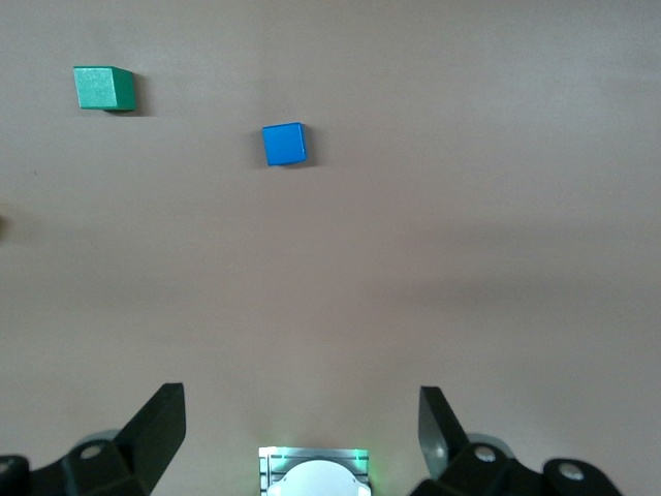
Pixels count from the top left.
**which of the spot at column 190, row 308 and the spot at column 301, row 30 does the camera see from farther away**
The more distant is the spot at column 190, row 308.

**Give me the depth of the spot at column 80, row 252. Measure in centimetres.**
About 61 cm.

**What depth does the camera see the spot at column 583, row 382 at in centimetres?**
67 cm or so.

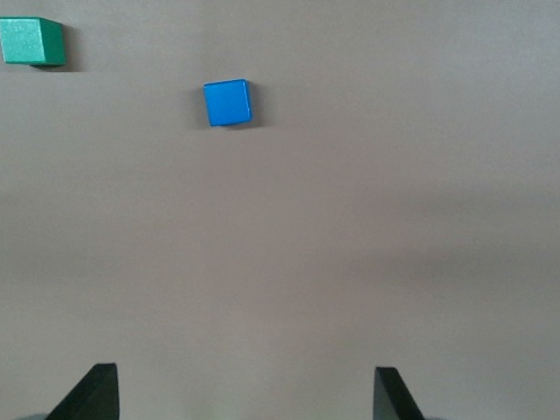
**which of the spot at column 26, row 41 and the spot at column 491, row 149 does the camera see from farther away**
The more distant is the spot at column 491, row 149.

**Give me the depth of the spot at column 553, row 413. Measure in centimetres.**
About 69 cm.

**What depth does the camera see the spot at column 236, row 2 at in centimetres?**
53 cm or so.

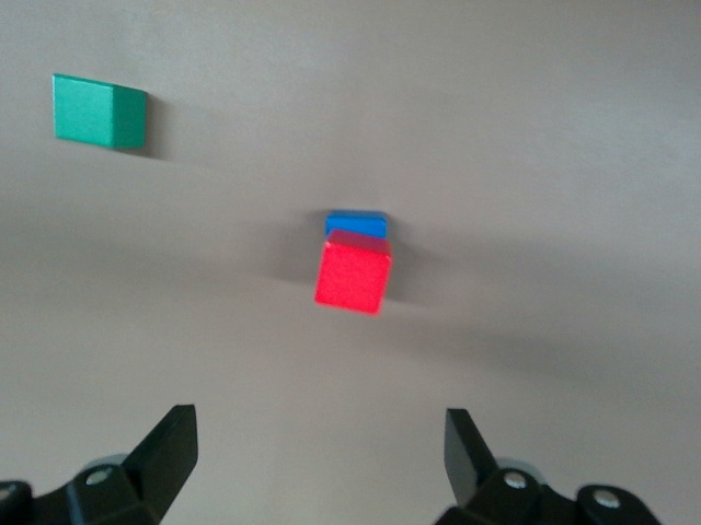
**which of the spot at column 158, row 152 and the spot at column 367, row 480 does the camera see from farther away**
The more distant is the spot at column 367, row 480.

**Give me the depth of the spot at column 500, row 261. Measure in centimetres.**
About 40 cm.

**What depth does the camera see the spot at column 307, row 335 at in centimetres?**
43 cm or so.

